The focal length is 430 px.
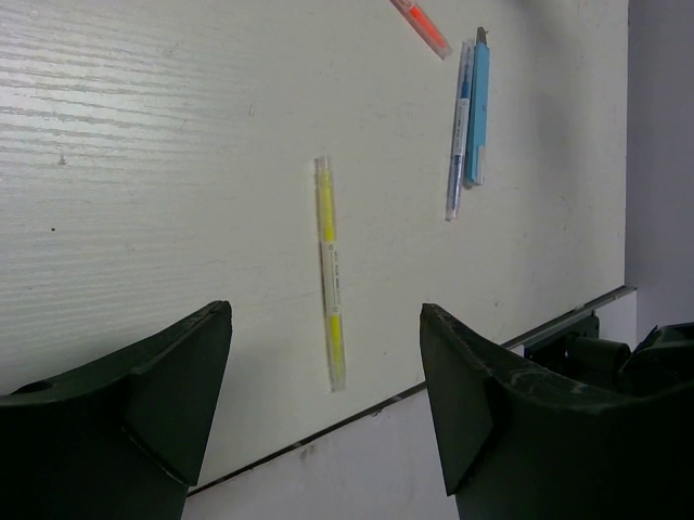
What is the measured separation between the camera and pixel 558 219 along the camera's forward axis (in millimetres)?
497

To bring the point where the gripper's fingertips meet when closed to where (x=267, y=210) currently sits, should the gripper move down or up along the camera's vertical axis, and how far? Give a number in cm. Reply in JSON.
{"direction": "up", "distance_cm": 4.7}

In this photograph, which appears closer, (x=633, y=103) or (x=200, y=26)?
(x=200, y=26)

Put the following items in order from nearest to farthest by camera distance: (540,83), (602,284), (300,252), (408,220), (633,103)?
1. (300,252)
2. (408,220)
3. (540,83)
4. (602,284)
5. (633,103)

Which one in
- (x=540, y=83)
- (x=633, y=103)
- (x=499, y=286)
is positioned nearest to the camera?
(x=499, y=286)

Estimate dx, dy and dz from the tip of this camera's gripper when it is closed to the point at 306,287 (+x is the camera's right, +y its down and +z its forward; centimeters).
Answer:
(-1.5, -0.2, 11.6)

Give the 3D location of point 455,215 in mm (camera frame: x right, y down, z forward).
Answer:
(97, -41, 352)

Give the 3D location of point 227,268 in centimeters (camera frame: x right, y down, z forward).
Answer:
(-6.0, 0.2, 23.0)

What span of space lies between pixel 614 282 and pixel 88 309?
69.8cm

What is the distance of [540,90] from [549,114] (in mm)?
31

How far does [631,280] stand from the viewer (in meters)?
0.702

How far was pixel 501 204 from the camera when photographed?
411 millimetres

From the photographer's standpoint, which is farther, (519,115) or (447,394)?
(519,115)

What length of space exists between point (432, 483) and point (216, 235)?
0.921 ft

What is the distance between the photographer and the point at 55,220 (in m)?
0.178

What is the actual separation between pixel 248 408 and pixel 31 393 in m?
0.183

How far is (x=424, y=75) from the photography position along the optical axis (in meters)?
0.328

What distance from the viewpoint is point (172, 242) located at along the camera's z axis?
21.1 cm

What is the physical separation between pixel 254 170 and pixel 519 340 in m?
0.348

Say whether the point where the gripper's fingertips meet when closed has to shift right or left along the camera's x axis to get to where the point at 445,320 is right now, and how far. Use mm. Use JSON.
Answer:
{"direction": "right", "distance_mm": 36}

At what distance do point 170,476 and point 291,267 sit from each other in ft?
0.543

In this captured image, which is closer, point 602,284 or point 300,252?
point 300,252

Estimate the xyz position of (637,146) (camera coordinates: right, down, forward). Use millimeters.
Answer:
(469, -184, 662)

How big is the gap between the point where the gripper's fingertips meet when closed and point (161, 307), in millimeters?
101

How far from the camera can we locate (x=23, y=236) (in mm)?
171

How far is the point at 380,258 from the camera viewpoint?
1.005ft

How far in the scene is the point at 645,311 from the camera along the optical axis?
696mm
